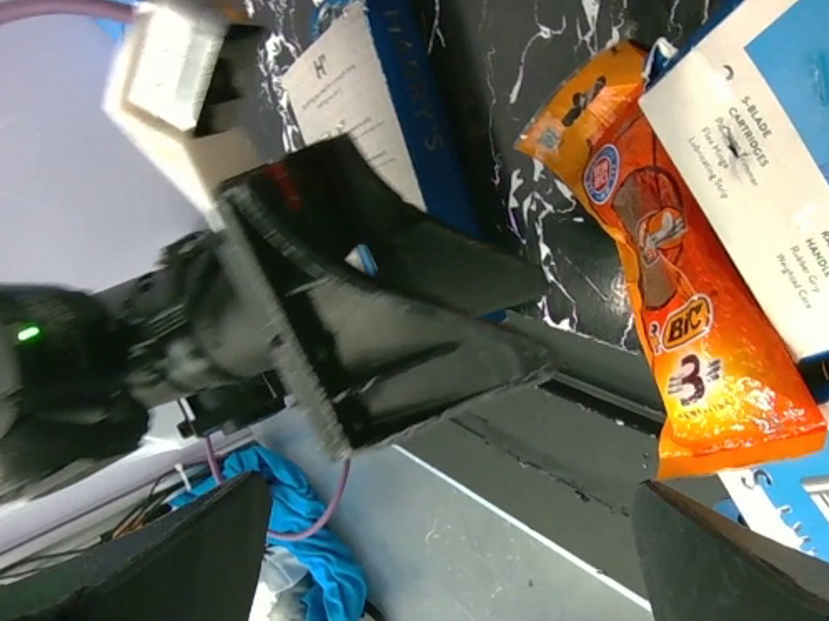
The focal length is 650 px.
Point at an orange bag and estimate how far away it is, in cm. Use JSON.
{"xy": [741, 410], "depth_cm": 24.6}
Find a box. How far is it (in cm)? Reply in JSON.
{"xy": [816, 122], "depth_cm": 19.6}
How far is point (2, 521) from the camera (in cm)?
74.9
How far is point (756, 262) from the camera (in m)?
0.231
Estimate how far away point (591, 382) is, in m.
0.374
